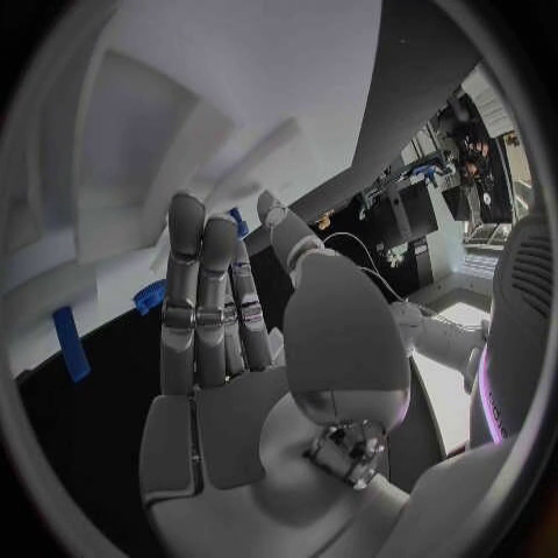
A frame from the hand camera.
Measured from the camera, the point at (340, 124) is eight centimetres away.
The distance from the camera to the point at (313, 179) is seventeen centimetres.
The segment joining the point at (212, 183) and the point at (340, 124) has a length of nine centimetres.
The range from the camera to the point at (148, 333) is fifty-one centimetres.
The depth of the point at (212, 183) is eight centimetres.
